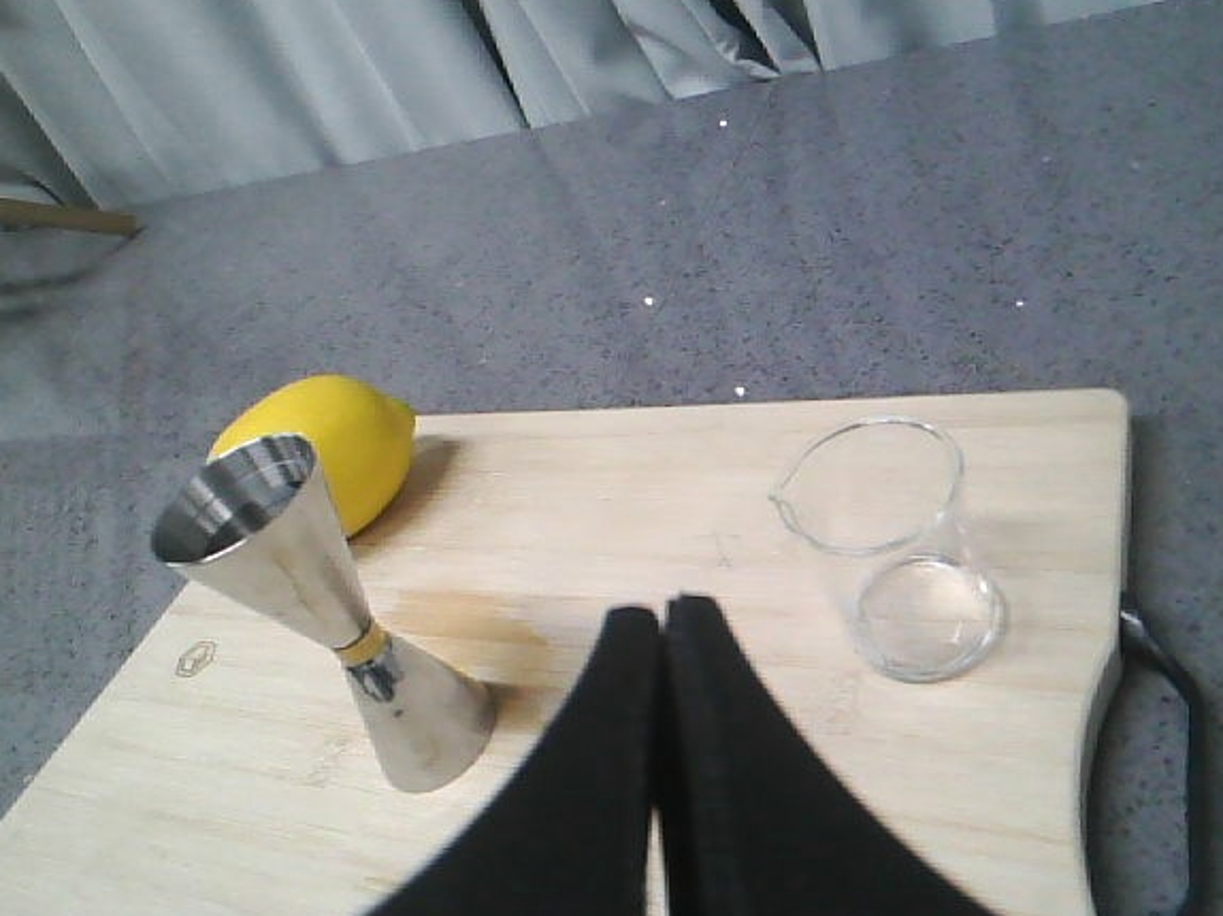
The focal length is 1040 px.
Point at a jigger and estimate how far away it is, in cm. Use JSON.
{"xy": [250, 531], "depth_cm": 28.7}
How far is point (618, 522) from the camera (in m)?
0.389
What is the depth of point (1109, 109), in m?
0.512
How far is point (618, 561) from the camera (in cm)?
37.4
